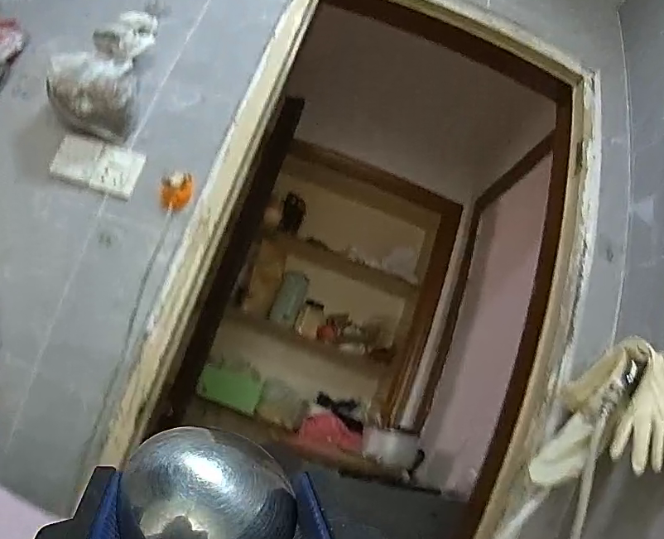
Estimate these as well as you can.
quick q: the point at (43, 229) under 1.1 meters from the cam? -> Yes
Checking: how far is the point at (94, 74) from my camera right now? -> Around 808 millimeters
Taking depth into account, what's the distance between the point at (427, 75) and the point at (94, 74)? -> Around 1432 millimeters
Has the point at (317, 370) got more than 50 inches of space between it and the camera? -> Yes
